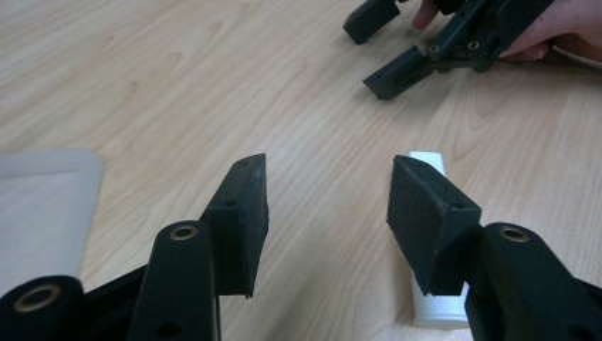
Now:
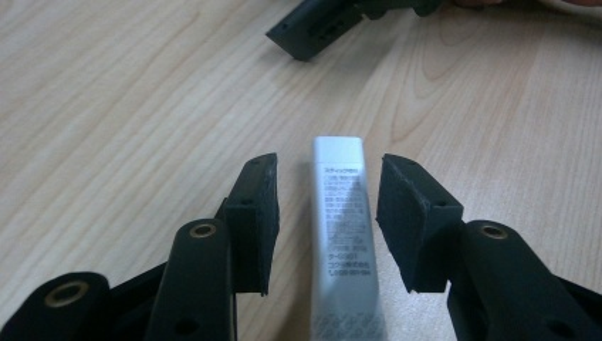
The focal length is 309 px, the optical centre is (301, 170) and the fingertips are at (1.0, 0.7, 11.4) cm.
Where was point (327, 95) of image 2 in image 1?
[404, 125]
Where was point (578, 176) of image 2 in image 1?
out of view
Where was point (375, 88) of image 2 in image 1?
[439, 121]
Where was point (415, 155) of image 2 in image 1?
[471, 169]
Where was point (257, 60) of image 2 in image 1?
[351, 98]
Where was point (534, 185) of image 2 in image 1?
[566, 195]
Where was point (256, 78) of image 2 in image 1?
[352, 111]
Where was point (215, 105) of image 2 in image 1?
[325, 128]
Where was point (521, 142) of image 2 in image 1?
[555, 164]
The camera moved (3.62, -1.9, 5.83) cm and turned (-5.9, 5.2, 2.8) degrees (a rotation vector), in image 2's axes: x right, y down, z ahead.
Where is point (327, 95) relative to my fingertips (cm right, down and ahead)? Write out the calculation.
In image 1: (404, 125)
Lens distortion: small
Corrected for the turn = (404, 125) rotated by (5.9, -5.2, -2.8) degrees = (372, 89)
Shift in x = 372 - 327 = 45 px
Pixels from centre = 372 - 301 = 71 px
Depth = (focal length × move right - pixels from centre × move ahead) / shift = (309 × 3.62 - 71 × 5.83) / 45 = (1118.58 - 413.93) / 45 = 704.65 / 45 = 15.7 cm
Right of the camera = (x - centre x) × depth / focal length = (327 - 301) × 15.7 / 309 = 1.3 cm
Down from the camera = (y - centre y) × depth / focal length = (95 - 170) × 15.7 / 309 = -3.8 cm
From the fingertips = (right, down, depth) - fingertips = (1.3, -3.8, 15.7) - (1.0, 0.7, 11.4) = (0.3, -4.5, 4.3) cm
Is that point where the fingertips would close? no
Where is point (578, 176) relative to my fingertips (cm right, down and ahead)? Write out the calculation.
In image 1: out of view, so can't triangulate
Depth by eye ≈ 14.1 cm
Right of the camera ≈ 12.8 cm
Down from the camera ≈ 0.3 cm
From the fingertips = (right, down, depth) - fingertips = (12.8, 0.3, 14.1) - (1.0, 0.7, 11.4) = (11.8, -0.4, 2.7) cm
Is that point where the fingertips would close? no
